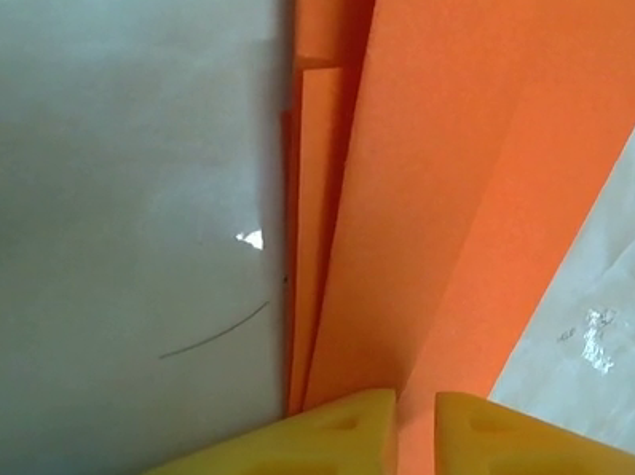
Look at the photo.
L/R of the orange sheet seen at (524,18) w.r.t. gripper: right
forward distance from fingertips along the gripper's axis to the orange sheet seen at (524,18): 1.0 in
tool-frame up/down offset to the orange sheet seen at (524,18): 2.1 in up
